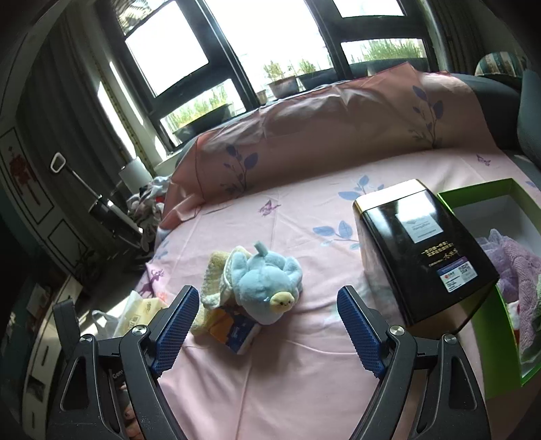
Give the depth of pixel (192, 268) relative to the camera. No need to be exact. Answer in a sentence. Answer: Pixel (192, 268) is at a depth of 45 cm.
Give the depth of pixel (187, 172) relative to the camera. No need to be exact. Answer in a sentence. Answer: Pixel (187, 172) is at a depth of 66 cm.
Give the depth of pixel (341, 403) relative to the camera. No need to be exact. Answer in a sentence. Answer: Pixel (341, 403) is at a depth of 16 cm.
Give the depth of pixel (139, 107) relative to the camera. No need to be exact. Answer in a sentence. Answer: Pixel (139, 107) is at a depth of 103 cm.
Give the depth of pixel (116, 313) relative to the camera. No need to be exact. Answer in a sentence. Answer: Pixel (116, 313) is at a depth of 112 cm.
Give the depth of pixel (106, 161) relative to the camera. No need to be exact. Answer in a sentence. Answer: Pixel (106, 161) is at a depth of 110 cm.
